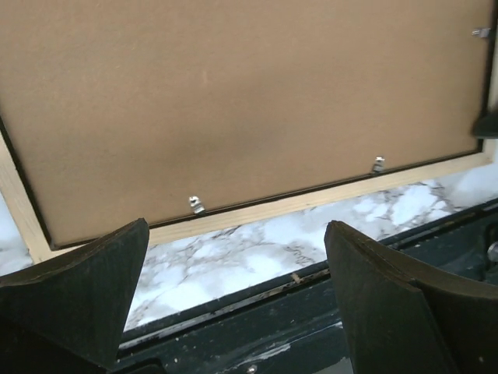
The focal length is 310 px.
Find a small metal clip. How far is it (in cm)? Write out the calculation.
Pixel: (196, 204)
Opposite edges: (192, 196), (201, 214)
Size in pixels = sqrt((201 - 192)^2 + (214 - 196)^2) = 20 px
Actual size ≈ 1.7 cm
Depth = focal length * actual size / size in pixels = 310 * 1.7 / 20 = 26.4 cm
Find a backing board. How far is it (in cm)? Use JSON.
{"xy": [144, 105], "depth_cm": 23.5}
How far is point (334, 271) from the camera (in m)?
0.13
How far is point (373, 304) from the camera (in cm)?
9.3
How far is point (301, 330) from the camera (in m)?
0.35
